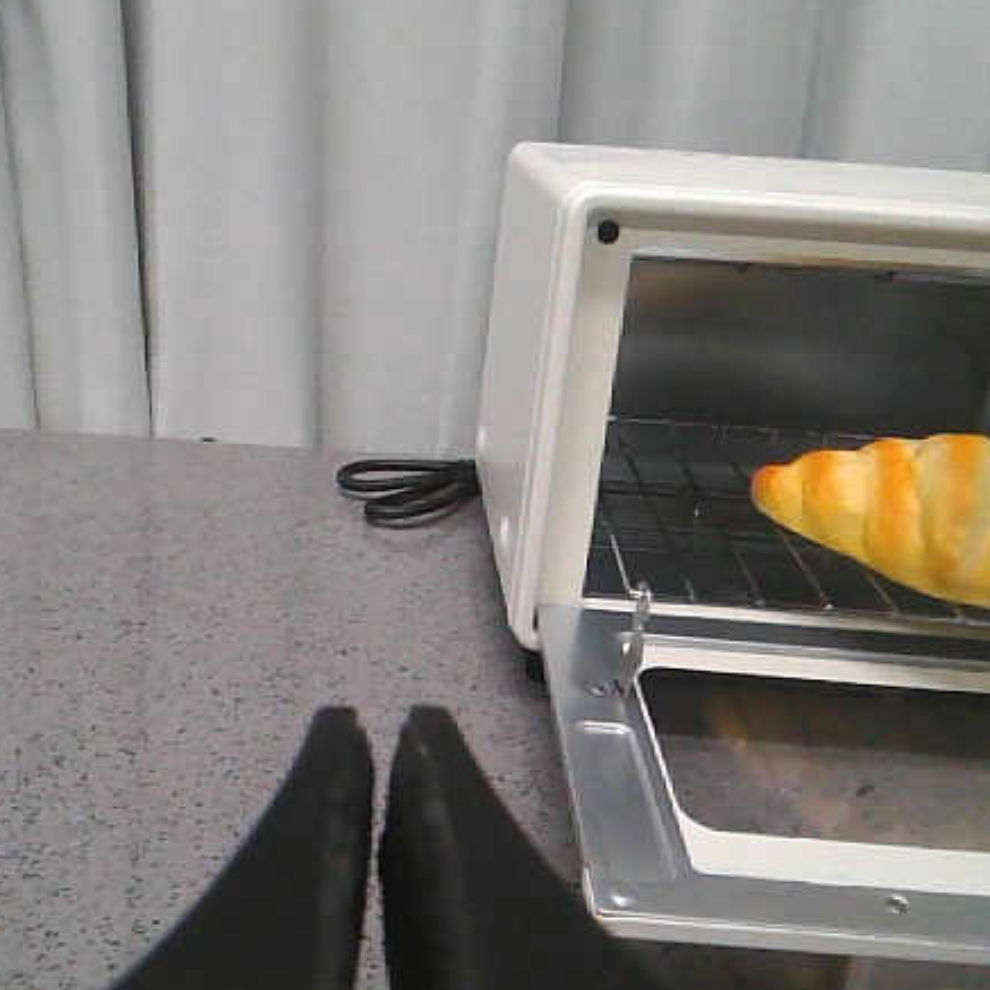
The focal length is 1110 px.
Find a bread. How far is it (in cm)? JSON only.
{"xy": [966, 522], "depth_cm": 37.8}
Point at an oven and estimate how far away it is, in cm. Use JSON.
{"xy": [830, 760], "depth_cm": 42.5}
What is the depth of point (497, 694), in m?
0.456
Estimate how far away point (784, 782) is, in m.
0.411
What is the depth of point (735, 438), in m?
0.557
